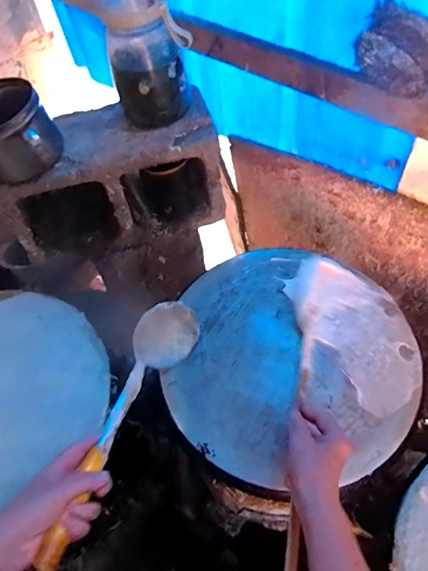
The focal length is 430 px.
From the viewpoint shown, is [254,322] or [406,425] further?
[254,322]

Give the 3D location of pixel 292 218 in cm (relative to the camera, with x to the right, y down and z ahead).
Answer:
(18.2, -15.4, 99.7)

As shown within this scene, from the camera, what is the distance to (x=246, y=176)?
1.032 metres

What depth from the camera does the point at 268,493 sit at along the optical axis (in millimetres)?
546

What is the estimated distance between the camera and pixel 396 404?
23.28 inches

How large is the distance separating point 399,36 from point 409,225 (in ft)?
1.084

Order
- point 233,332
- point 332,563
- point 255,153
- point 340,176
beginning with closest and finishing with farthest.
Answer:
point 332,563, point 233,332, point 340,176, point 255,153

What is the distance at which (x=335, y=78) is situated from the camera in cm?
62.9

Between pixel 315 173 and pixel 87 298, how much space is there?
564 millimetres

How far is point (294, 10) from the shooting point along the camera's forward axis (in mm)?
660

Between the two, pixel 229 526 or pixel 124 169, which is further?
pixel 229 526

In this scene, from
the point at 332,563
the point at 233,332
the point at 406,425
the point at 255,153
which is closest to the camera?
the point at 332,563

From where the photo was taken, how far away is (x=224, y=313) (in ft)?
2.236

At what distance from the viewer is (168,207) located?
32.50 inches

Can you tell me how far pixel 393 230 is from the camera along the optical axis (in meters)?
0.805

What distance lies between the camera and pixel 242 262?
739mm

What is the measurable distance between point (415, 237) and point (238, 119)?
1.390 ft

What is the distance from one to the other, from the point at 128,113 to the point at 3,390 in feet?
1.528

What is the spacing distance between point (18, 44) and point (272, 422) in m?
1.102

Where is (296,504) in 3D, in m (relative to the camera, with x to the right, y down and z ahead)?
(0.087, 0.231, 0.459)

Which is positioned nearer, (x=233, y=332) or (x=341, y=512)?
(x=341, y=512)

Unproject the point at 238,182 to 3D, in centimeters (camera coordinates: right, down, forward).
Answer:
(6.1, -25.6, 106.6)

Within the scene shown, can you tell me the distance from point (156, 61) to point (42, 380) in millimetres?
500
